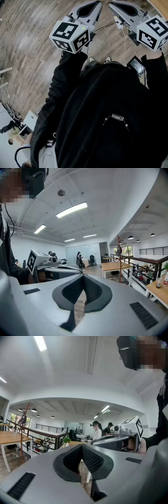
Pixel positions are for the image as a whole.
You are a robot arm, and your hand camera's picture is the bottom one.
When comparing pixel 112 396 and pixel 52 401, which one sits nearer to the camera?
pixel 112 396

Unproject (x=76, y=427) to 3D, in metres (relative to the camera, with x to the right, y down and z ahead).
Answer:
(-1.311, 1.210, 7.954)

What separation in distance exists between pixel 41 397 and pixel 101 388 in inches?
83.57

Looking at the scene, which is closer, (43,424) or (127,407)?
(127,407)

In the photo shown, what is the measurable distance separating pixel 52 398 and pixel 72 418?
5989 mm

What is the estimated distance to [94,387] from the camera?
148.2cm

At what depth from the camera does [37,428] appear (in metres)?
6.551

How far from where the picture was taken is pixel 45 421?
6.999m

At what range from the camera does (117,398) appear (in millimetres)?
1469

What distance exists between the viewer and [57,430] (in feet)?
23.605

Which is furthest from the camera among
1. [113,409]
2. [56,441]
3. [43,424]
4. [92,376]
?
[43,424]

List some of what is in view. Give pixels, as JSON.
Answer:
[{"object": "thin reddish coat stand", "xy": [21, 438]}]

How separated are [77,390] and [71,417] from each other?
6.244 m

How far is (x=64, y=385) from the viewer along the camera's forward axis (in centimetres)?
145.1

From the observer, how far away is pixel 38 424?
664.8cm

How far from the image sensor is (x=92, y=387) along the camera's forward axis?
148.1cm

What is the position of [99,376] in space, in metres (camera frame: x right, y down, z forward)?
(0.638, -1.745, 1.582)

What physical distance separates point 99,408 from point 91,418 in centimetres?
284.0
